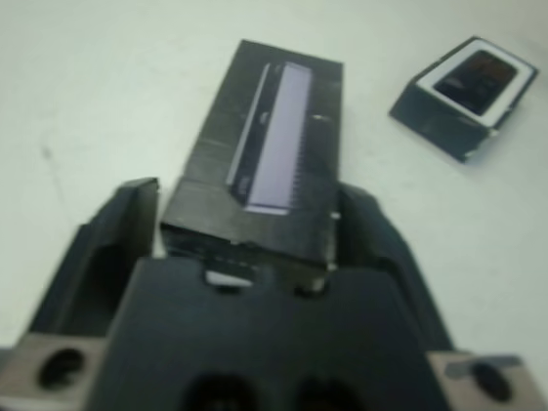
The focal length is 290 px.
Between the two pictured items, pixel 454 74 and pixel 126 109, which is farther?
pixel 454 74

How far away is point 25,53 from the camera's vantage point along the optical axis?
5.99 inches

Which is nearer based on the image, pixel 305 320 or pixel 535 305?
pixel 305 320

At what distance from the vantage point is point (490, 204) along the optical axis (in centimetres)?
15.5

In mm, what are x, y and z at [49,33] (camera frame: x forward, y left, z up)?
(164, 138, 106)

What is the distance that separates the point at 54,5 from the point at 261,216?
0.726 ft

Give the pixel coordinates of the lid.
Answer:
(268,161)

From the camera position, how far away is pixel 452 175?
0.162 m

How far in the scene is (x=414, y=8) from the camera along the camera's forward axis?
0.932 ft

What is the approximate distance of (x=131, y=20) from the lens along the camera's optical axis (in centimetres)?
18.6

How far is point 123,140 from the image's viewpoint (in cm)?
13.2

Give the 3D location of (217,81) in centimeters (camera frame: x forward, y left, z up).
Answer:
(16.7, 3.3, 7.2)

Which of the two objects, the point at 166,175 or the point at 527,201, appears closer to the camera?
the point at 166,175

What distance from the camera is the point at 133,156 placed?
12.8cm

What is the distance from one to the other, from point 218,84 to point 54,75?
3.52 inches

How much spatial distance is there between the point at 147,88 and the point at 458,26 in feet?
0.944

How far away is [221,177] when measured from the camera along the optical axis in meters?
0.094

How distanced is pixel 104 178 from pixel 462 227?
16.4cm
